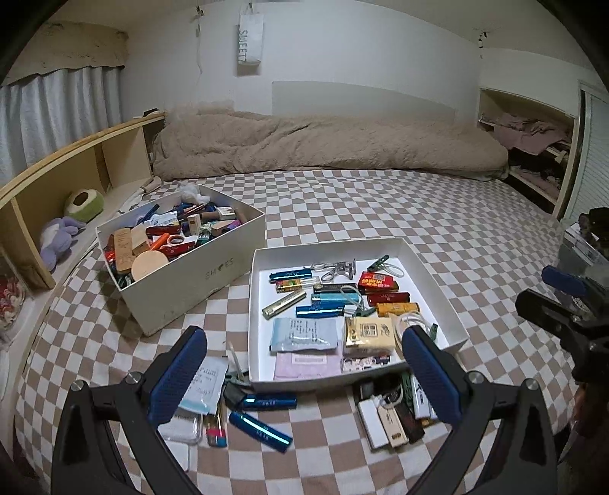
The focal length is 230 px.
[request] Distance from the beige rolled duvet at (324, 145) to the spot at pixel (420, 147)? Use cm.
[reply] 45.4
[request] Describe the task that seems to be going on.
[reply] Small household items seem to be being sorted into white boxes on a bed.
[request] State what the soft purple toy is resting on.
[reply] The purple toy is on the wooden shelf at the left side of the bed.
[request] In three-dimensional space, how far apart are the spot at pixel (451, 242) and the spot at pixel (305, 210)? Use cm.
[reply] 42.5
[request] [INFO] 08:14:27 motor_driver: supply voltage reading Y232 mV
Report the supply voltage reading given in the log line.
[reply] Y232 mV
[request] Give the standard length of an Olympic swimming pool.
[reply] 50 metres
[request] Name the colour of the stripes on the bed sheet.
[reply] It's checkered, not striped: brownish-grey and white.
